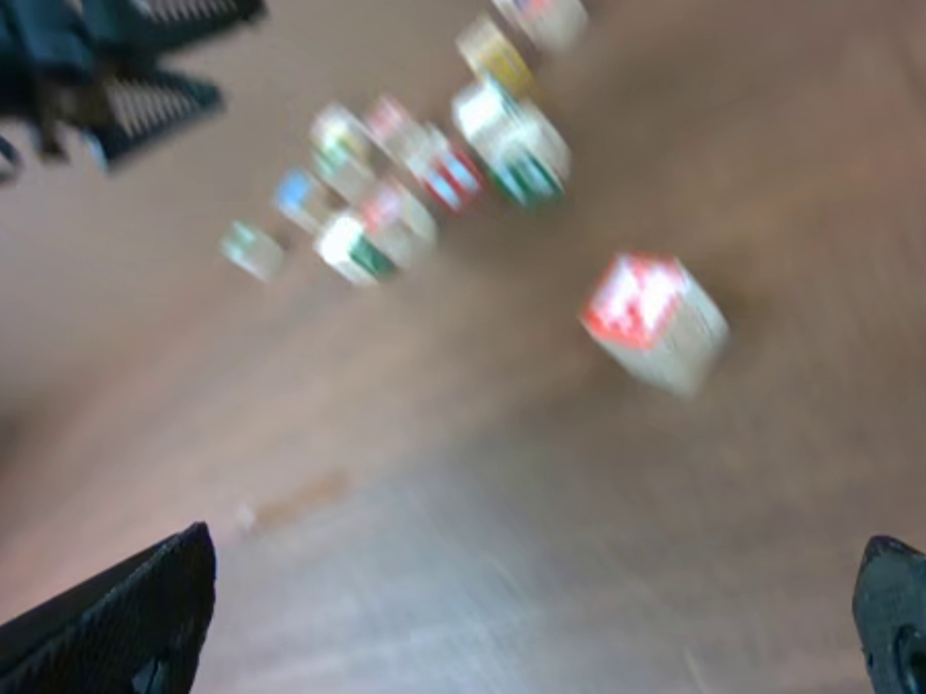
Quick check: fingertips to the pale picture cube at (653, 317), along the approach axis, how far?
Estimated 12.3 cm.
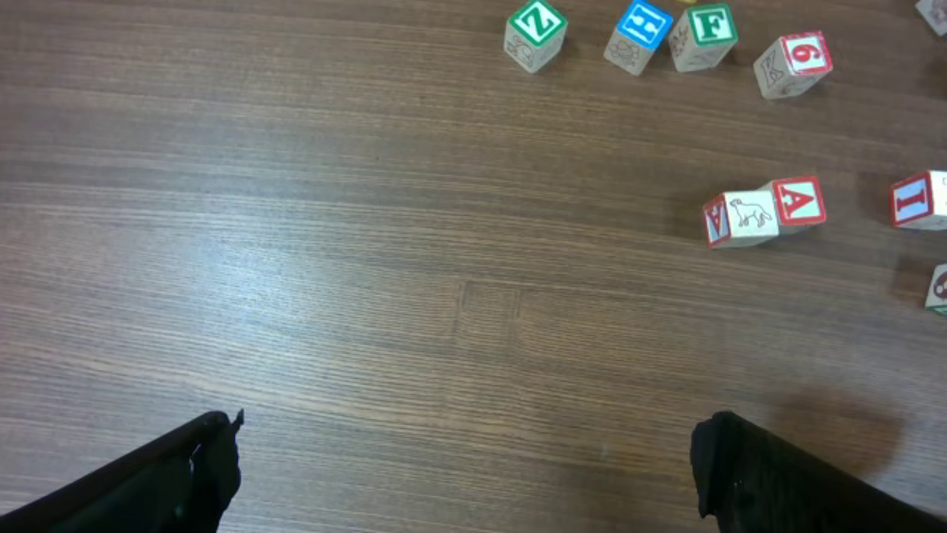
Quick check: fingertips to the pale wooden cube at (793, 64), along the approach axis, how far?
Estimated 26.6 cm.
